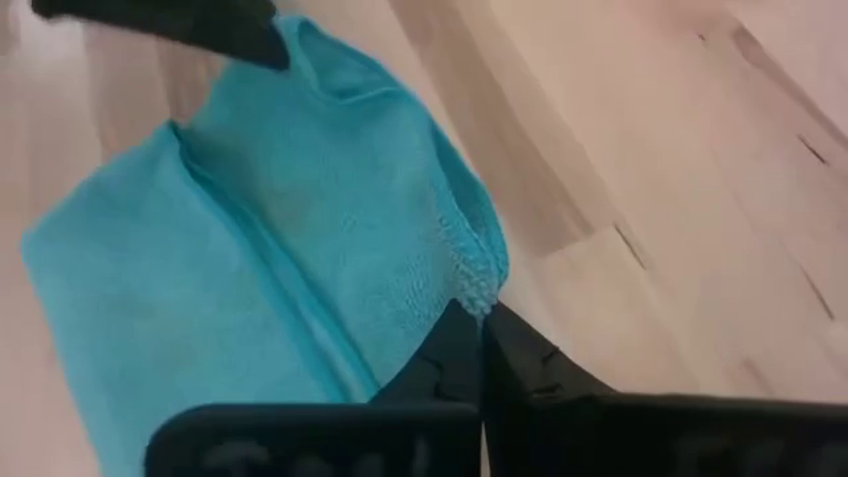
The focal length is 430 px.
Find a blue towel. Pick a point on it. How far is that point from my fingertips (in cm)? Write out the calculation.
Where the fingertips would meet: at (466, 314), depth ~ 10.9 cm
Blue towel: at (252, 263), depth ~ 18.1 cm
Forward = object depth - fingertip depth = 18.1 - 10.9 = 7.2 cm
Right of the fingertips ~ -8.3 cm
Down from the fingertips ~ -0.9 cm
Distance = sqrt(forward**2 + right**2 + down**2) = sqrt(7.2**2 + (-8.3)**2 + (-0.9)**2) = 11.0 cm
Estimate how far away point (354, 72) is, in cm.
18.2
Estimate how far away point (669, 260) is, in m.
0.16
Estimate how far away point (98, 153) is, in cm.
22.9
